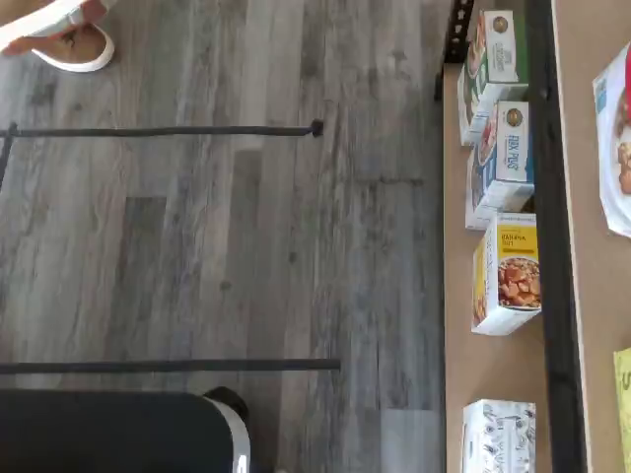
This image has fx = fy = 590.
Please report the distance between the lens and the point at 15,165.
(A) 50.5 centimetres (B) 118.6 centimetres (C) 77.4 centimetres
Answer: B
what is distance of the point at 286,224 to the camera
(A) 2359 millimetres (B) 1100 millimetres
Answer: B
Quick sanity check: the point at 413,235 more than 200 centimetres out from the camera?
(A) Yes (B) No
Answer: B
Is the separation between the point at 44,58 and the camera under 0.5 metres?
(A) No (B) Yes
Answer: A
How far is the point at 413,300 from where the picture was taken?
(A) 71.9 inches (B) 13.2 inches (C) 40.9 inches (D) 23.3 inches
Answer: C
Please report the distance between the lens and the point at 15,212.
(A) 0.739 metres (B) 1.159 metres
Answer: B
